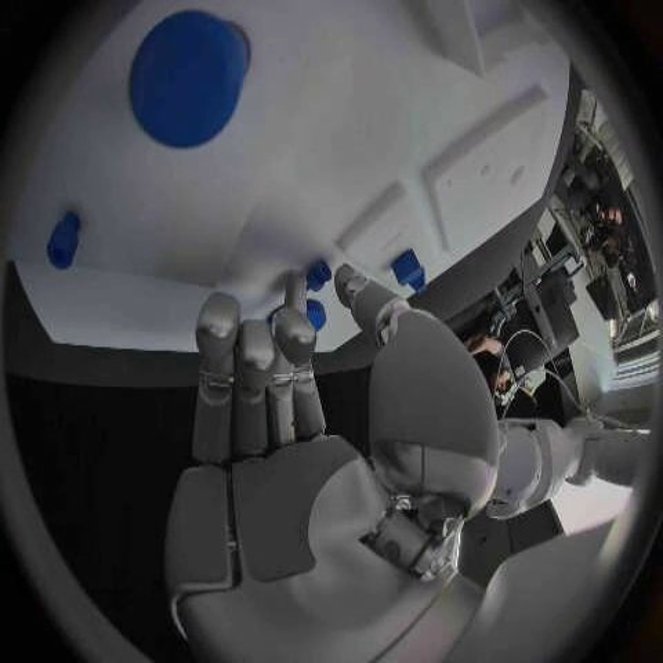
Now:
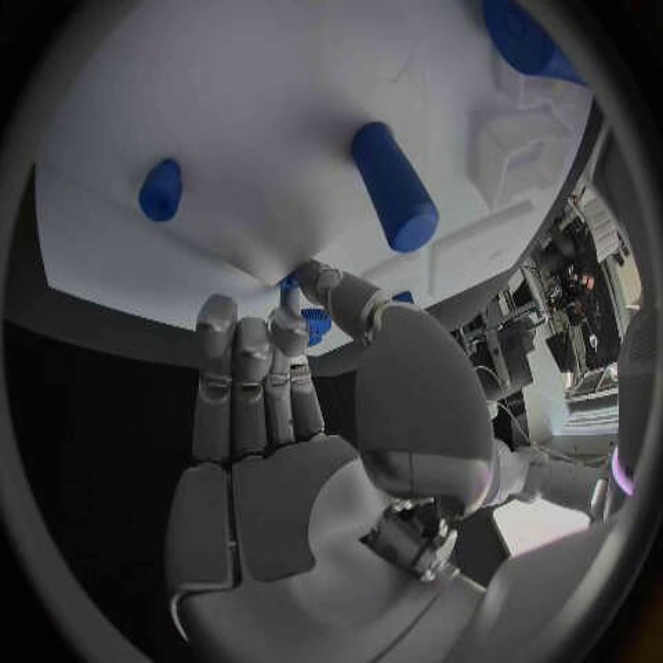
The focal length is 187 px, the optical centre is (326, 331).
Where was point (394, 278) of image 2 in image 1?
[382, 234]
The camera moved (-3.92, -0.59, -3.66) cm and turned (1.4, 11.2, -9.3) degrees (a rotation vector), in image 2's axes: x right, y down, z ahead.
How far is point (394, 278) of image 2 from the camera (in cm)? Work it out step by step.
Match in image 1: (382, 234)
Lens distortion: too large to triangulate
Depth ≈ 15.7 cm
